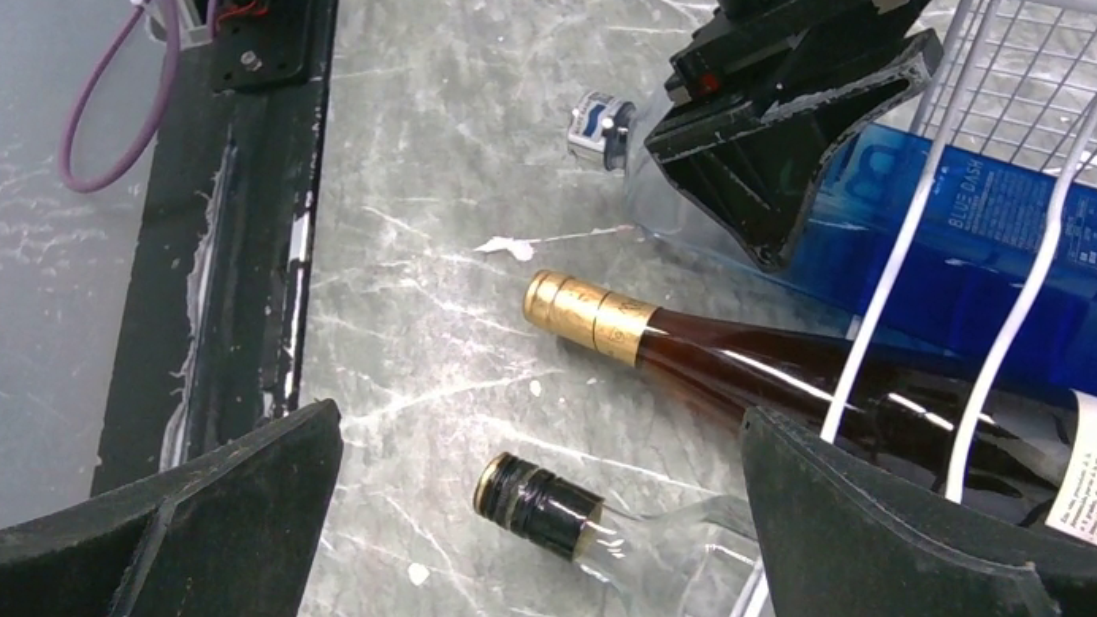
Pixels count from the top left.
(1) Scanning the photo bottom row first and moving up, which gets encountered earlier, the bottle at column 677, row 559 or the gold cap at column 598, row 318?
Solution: the bottle
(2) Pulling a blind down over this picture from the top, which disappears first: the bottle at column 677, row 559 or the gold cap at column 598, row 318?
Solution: the gold cap
